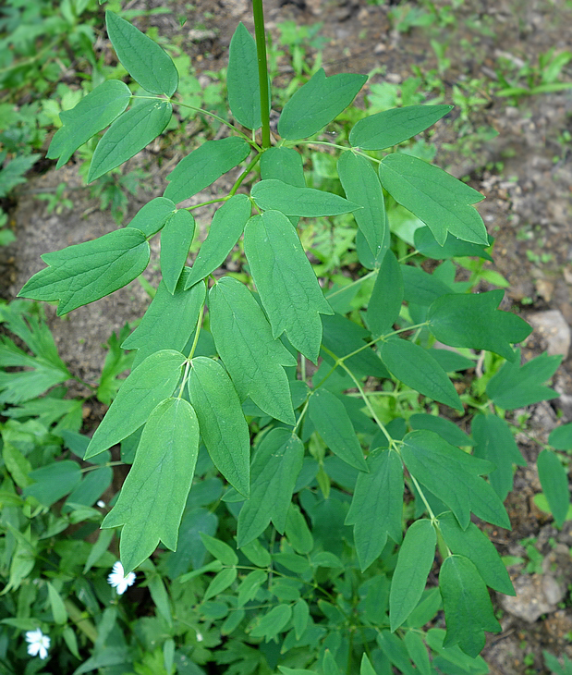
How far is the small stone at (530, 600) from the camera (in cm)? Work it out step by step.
Endpoints: (505, 610), (553, 576)
Actual span ≈ 3.9 cm
Apparent span = √((553 - 505)² + (610 - 576)²) = 59 px
Focal length ≈ 700 px
Depth = focal length · actual span / apparent span = 700 · 3.9 / 59 = 46.3 cm
